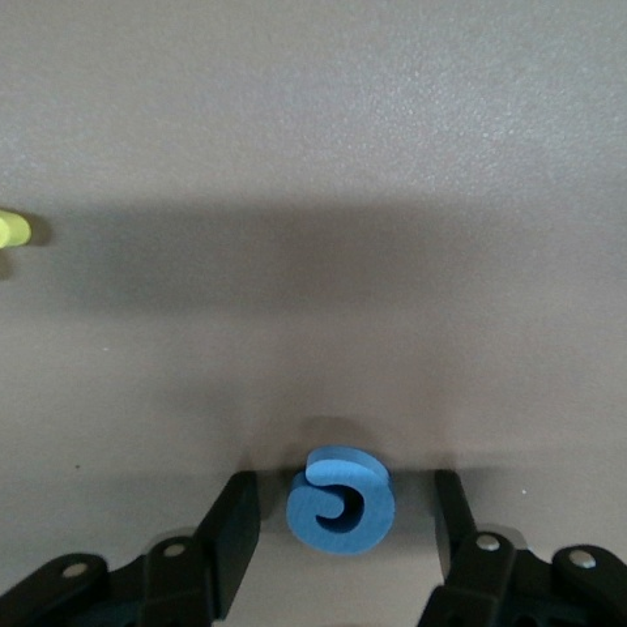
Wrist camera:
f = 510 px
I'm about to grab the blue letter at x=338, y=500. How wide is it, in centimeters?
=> 3.1cm.
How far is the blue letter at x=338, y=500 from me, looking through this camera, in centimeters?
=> 14.5cm.
